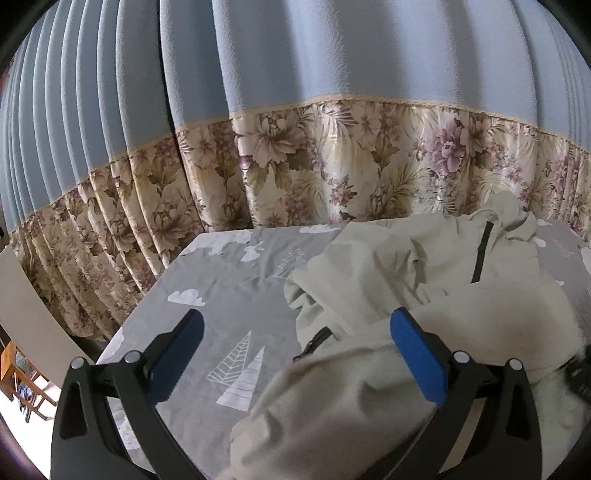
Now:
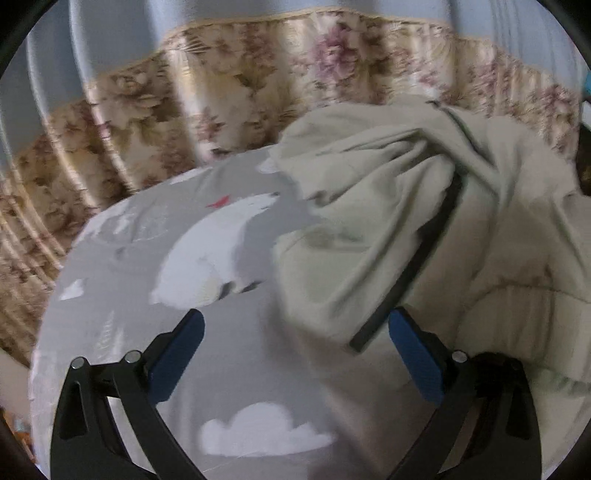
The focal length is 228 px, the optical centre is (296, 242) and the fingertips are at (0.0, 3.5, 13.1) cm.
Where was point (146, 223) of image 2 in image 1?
[282, 263]
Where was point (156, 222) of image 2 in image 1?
[293, 266]
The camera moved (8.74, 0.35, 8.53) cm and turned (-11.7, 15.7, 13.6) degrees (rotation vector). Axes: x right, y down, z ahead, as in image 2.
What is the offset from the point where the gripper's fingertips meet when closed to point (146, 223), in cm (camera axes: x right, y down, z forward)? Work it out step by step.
Same point in image 1: (282, 263)
Lens distortion: too large to triangulate
Depth by eye: about 26.2 cm
Right of the camera: about -20.6 cm
Down from the camera: about -2.5 cm
From the fingertips = (right, down, depth) - fingertips = (-20.6, -2.5, 26.2) - (0.0, 3.5, 13.1) = (-20.6, -6.0, 13.1) cm
Between the fingers? no
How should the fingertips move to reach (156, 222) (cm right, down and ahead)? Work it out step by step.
Same point in image 1: (293, 266)
Lens distortion: too large to triangulate
Depth by eye: about 25.8 cm
Right of the camera: about -18.5 cm
Down from the camera: about -2.5 cm
From the fingertips = (right, down, depth) - fingertips = (-18.5, -2.5, 25.8) - (0.0, 3.5, 13.1) = (-18.5, -6.0, 12.7) cm
Between the fingers? no
